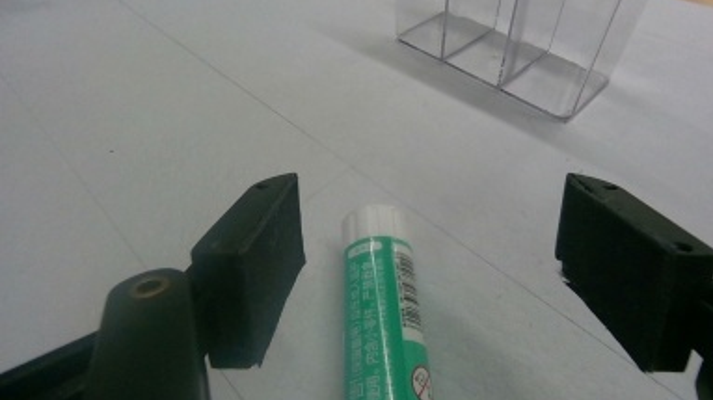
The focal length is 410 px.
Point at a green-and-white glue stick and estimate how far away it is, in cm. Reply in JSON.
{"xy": [388, 369], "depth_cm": 10.9}
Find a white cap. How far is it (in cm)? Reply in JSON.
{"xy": [376, 220], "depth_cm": 14.3}
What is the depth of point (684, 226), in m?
0.172
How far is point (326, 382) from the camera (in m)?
0.130
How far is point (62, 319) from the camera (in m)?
0.143
